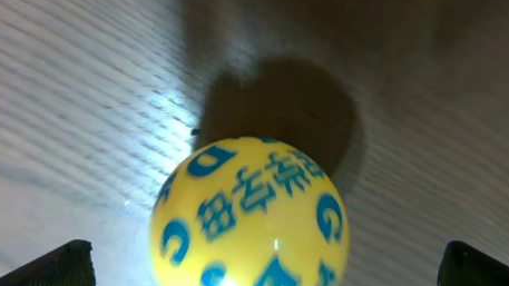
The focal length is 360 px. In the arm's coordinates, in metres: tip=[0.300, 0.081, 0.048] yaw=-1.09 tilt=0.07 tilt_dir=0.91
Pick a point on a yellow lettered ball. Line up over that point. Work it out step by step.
Yellow lettered ball: pixel (250, 239)
Going straight down, the gripper lands at: (257, 261)
Gap right in the image: about -0.002 m
Gap up in the image: about 0.008 m
Image right, in the arm's axes = (cos(yaw), sin(yaw)) = (cos(-1.09), sin(-1.09)) = (0.462, -0.887)
Image up, in the arm's axes = (-sin(yaw), cos(yaw)) = (0.887, 0.462)
Move = gap right * image right + gap up * image up = -0.002 * (0.462, -0.887) + 0.008 * (0.887, 0.462) = (0.006, 0.005) m
Goal = tip + move = (0.300, 0.081) + (0.006, 0.005) = (0.306, 0.086) m
Distance to move = sqrt(0.006^2 + 0.005^2) = 0.008 m
Lined up already (within 0.02 m)? 0.008 < 0.02, so yes
